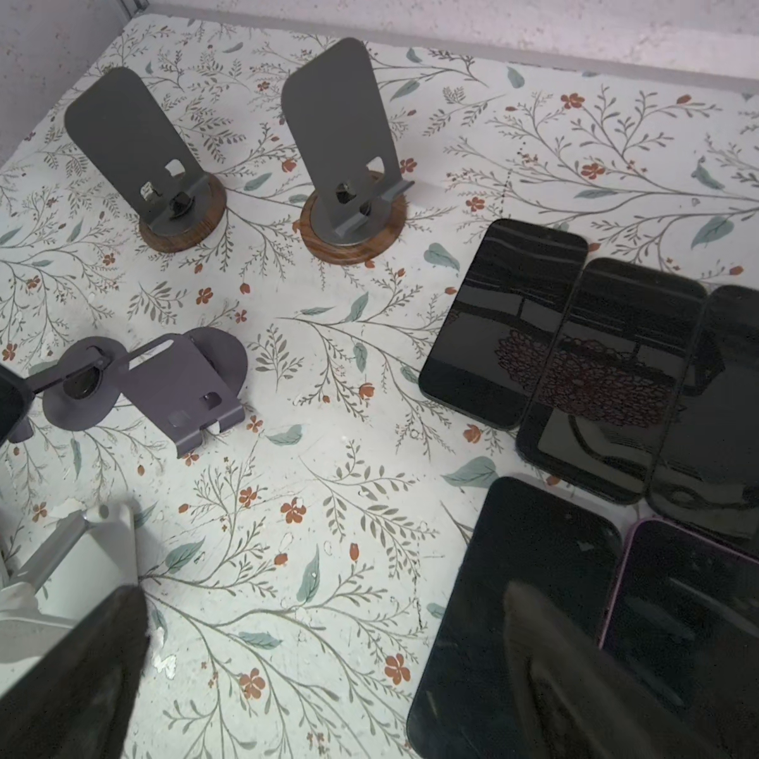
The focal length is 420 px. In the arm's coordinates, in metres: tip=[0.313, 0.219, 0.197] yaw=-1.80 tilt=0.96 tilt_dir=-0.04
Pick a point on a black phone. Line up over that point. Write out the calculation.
Black phone: at (699, 628)
Spot straight below the gripper: (402, 599)
Error right in the image ≈ 0.147 m
Error up in the image ≈ -0.014 m
Image right, in the arm's axes = (cos(yaw), sin(yaw)) = (cos(-1.80), sin(-1.80)) = (-0.227, -0.974)
Image up, in the arm's axes = (-sin(yaw), cos(yaw)) = (0.974, -0.227)
Move = error right × image right + error up × image up = 0.147 × (-0.227, -0.974) + (-0.014) × (0.974, -0.227) = (-0.047, -0.140) m
Goal = tip + move = (0.313, 0.219) + (-0.047, -0.140) = (0.266, 0.079) m
Length of the move = √((-0.047)² + (-0.140)²) = 0.148 m
Lined up to begin with (within 0.02 m)? 0.148 ≥ 0.02, so no
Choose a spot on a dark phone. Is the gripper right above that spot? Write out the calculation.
Dark phone: at (750, 441)
Spot straight below the gripper: (402, 599)
Error right in the image ≈ 0.200 m
Error up in the image ≈ 0.071 m
Image right, in the arm's axes = (cos(yaw), sin(yaw)) = (cos(-1.80), sin(-1.80)) = (-0.227, -0.974)
Image up, in the arm's axes = (-sin(yaw), cos(yaw)) = (0.974, -0.227)
Move = error right × image right + error up × image up = 0.200 × (-0.227, -0.974) + 0.071 × (0.974, -0.227) = (0.024, -0.211) m
Goal = tip + move = (0.313, 0.219) + (0.024, -0.211) = (0.337, 0.008) m
Length of the move = √(0.024² + (-0.211)²) = 0.212 m
Lined up (within 0.02 m)? 0.212 ≥ 0.02, so no
